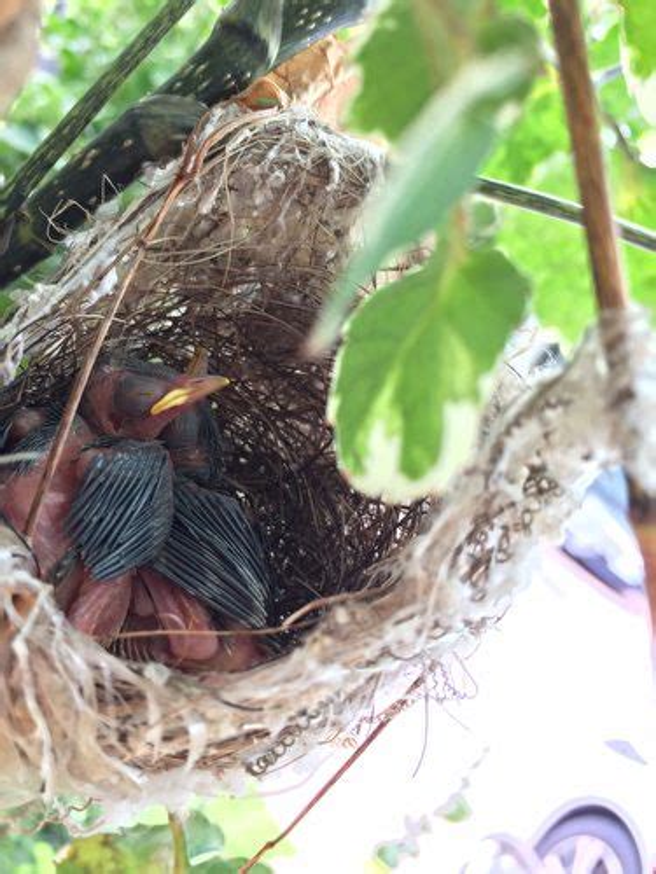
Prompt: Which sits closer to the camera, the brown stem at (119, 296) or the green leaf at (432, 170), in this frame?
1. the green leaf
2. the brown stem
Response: 1. the green leaf

